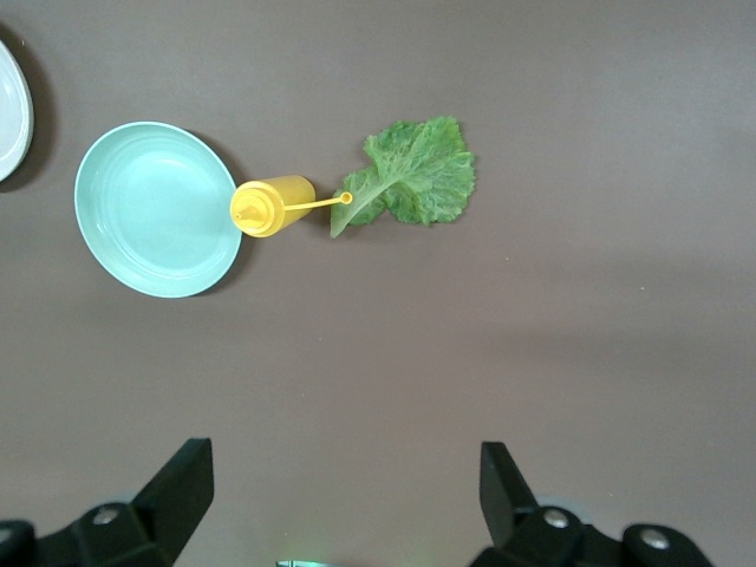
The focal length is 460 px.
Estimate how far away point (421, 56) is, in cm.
46.8
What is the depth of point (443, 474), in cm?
60.4
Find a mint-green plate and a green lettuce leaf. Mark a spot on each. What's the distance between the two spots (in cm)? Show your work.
Mint-green plate: pixel (154, 194), depth ≈ 53.2 cm
Green lettuce leaf: pixel (418, 177), depth ≈ 48.5 cm
Gap in the image plane ≈ 30.6 cm
Depth gap = 53.2 − 48.5 = 4.7 cm
Straight-line distance = √(gap in the image plane² + depth gap²) = √(30.6² + 4.7²) = 31.0 cm
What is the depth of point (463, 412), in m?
0.576
